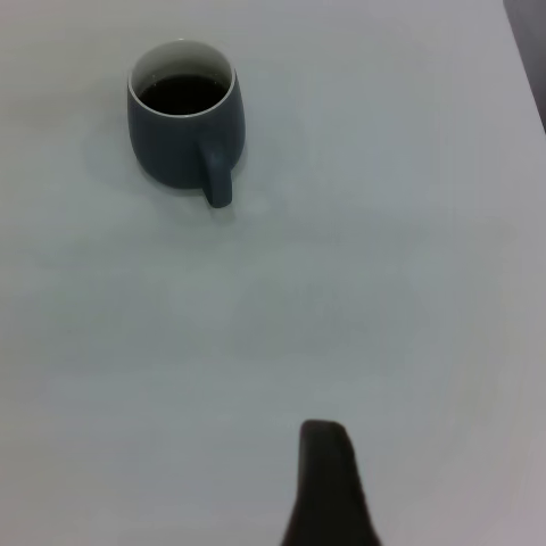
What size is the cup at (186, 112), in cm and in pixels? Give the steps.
Physical size ~ 12.2 cm
Edges: (186, 40), (186, 188)
Apparent size = 188 - 40 = 148 px
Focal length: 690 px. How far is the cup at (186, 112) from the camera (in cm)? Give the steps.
Distance from the camera = focal length * physical size / apparent size = 690 * 12.2 / 148 = 56.9 cm
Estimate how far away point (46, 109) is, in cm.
62.9
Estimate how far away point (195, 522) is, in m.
0.457
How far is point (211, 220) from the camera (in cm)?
57.3
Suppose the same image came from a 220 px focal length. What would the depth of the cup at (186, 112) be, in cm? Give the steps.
Distance from the camera = focal length * physical size / apparent size = 220 * 12.2 / 148 = 18.1 cm
